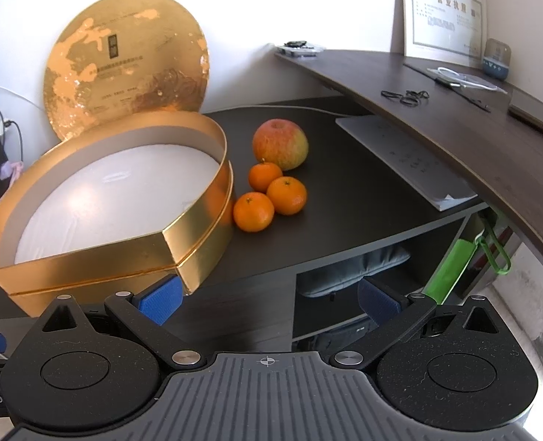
1. What's the camera depth reading for pixel [395, 239]?
about 31.6 centimetres
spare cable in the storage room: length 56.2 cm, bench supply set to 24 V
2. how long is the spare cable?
The spare cable is 56.2 cm long.
3. How far does pixel [358, 183] lie from the point of view of this shot?
about 38.1 centimetres
4. Does the gap between the lens and the counter at [338, 212] exceed 70 centimetres?
no
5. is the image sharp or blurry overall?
Mostly sharp, evenly lit
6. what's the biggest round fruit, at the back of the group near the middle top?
It looks like a reddish apple or peach.
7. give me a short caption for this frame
Gripper facing fruit on a dark counter
